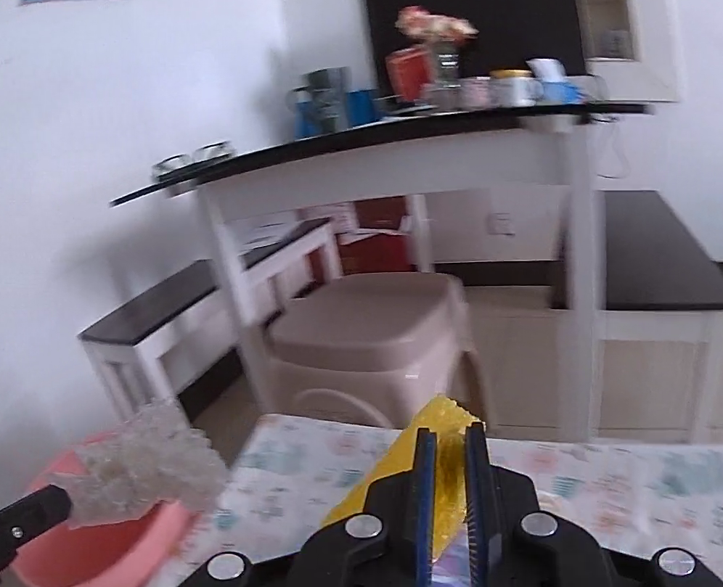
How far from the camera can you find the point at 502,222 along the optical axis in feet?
5.725

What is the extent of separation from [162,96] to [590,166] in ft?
4.366

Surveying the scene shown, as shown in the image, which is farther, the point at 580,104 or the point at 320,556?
the point at 580,104

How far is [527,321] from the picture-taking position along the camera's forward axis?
1.535 meters

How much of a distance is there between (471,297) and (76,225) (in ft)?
4.834

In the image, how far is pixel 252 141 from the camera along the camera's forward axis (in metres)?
1.692

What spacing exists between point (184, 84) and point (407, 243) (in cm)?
107.3

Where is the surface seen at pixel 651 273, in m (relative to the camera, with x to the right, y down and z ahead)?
(0.489, -0.042, 0.646)

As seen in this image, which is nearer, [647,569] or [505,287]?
[647,569]

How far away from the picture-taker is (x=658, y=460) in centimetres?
26.3

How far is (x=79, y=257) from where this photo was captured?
41.47 inches

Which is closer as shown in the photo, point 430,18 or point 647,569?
point 647,569

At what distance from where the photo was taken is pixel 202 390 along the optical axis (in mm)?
1456

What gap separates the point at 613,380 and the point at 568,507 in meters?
1.037

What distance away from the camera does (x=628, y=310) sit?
571mm

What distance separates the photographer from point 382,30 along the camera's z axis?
53.15 inches

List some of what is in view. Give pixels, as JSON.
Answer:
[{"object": "bin", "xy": [105, 557]}]

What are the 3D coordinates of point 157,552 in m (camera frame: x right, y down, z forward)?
(-0.175, 0.199, 0.289)
